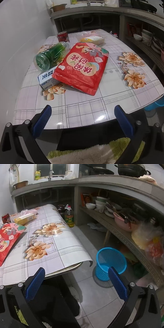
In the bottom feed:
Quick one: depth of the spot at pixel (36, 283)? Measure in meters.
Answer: 0.073
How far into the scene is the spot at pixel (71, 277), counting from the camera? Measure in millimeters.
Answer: 629
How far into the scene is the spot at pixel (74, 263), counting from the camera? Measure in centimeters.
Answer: 19.0
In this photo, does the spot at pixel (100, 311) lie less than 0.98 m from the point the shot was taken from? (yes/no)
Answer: yes
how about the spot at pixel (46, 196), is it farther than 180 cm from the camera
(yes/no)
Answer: no
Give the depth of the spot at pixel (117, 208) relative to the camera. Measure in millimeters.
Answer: 672
